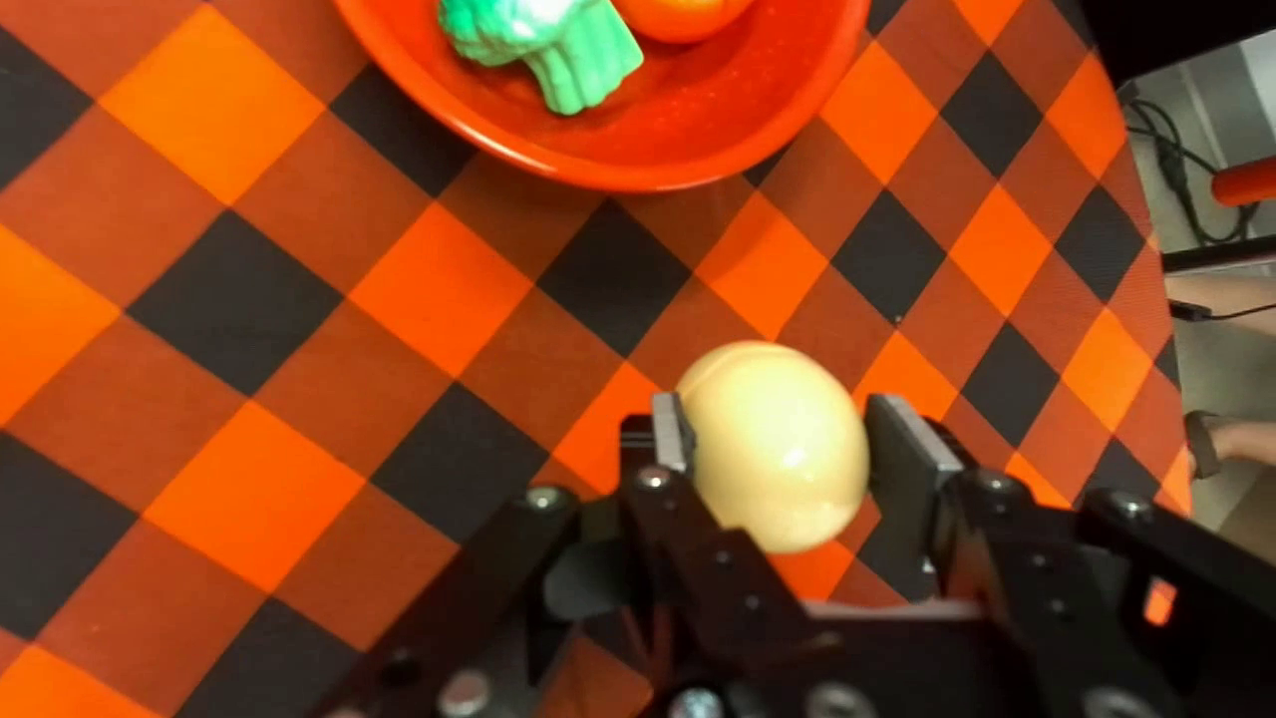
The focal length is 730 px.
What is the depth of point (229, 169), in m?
0.21
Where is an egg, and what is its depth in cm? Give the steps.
Location: (778, 458)
Endpoints: (757, 341), (798, 552)
Apparent size = √((798 − 757)² + (552 − 341)²) = 215 px
Physical size ≈ 4.7 cm
Distance from the camera = focal length × physical size ÷ apparent size = 730 × 4.7 ÷ 215 = 16.0 cm
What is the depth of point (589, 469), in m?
0.24
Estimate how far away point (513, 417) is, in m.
0.23
